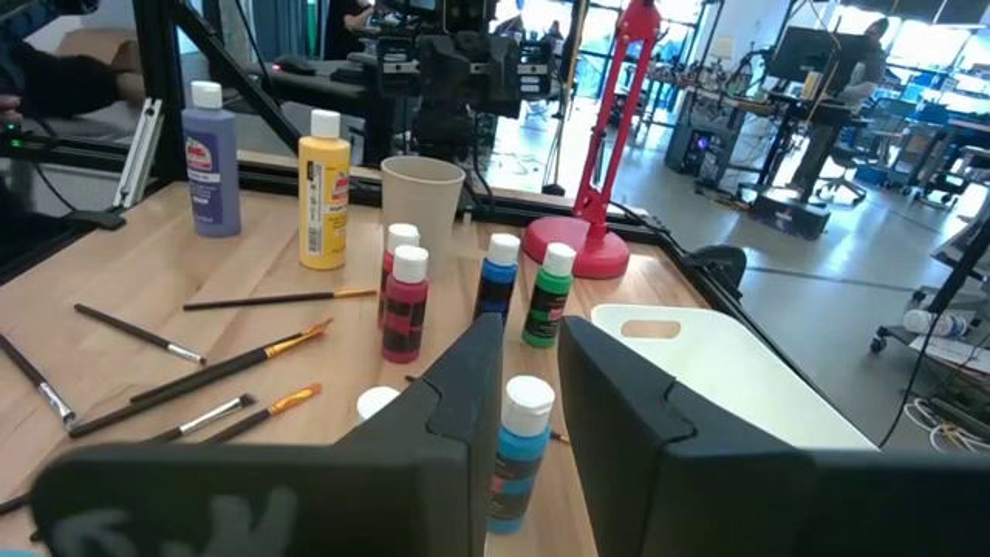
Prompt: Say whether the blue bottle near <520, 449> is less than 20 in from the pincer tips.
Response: Yep.

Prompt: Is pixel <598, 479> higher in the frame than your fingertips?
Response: Nope.

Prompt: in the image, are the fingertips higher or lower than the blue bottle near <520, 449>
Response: Higher.

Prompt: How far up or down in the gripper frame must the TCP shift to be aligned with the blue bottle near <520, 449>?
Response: Down: 4.9 in.

